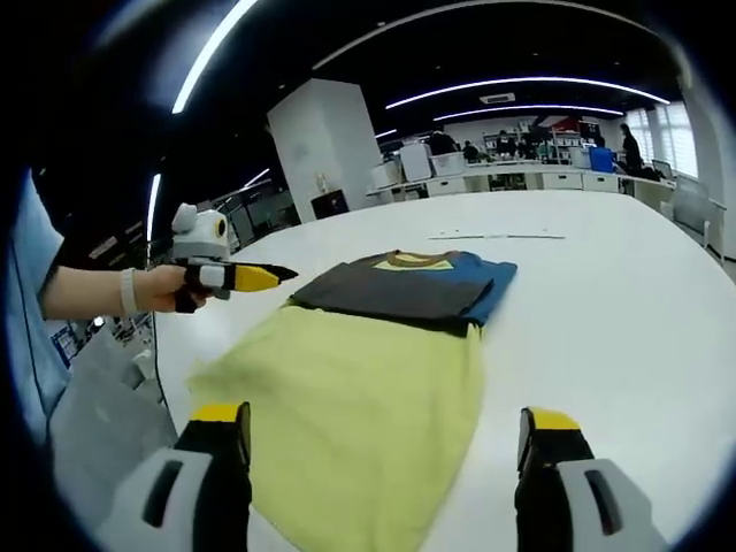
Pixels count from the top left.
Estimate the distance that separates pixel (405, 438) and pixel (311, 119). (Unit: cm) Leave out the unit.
323.6
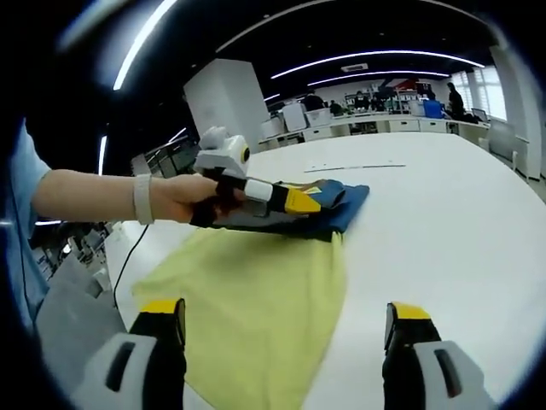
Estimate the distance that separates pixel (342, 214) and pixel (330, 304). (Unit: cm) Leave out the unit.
13.2
